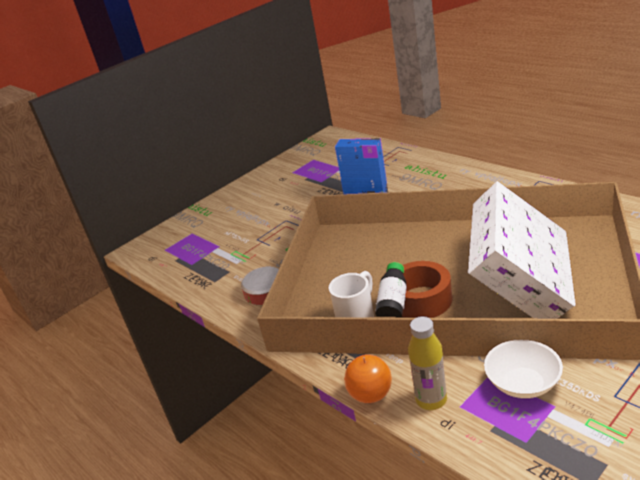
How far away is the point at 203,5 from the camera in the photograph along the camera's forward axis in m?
4.240

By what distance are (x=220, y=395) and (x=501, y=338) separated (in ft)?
3.595

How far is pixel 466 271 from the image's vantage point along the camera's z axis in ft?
4.067

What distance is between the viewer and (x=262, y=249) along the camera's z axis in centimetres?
143.6

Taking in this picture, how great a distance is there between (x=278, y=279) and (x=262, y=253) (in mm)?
221

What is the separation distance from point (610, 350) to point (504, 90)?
272.4 centimetres

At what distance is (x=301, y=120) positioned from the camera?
72.57 inches

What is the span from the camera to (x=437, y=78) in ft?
11.001

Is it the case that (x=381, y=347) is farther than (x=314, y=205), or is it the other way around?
(x=314, y=205)

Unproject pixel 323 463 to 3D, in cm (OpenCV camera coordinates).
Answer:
(0.9, 57.2, 172.2)

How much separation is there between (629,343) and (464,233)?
431 mm

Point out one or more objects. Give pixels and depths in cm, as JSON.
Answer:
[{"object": "can", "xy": [258, 284], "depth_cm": 126.9}, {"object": "box", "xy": [520, 254], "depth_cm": 105.4}]

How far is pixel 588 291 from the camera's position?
113.4 centimetres

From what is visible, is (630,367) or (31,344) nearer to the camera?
(630,367)

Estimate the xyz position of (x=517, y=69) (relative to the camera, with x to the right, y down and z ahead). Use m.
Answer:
(1.087, -0.939, 3.704)

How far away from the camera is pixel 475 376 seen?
102.4cm

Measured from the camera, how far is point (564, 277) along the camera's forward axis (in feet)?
3.570

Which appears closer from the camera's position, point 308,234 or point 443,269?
point 443,269
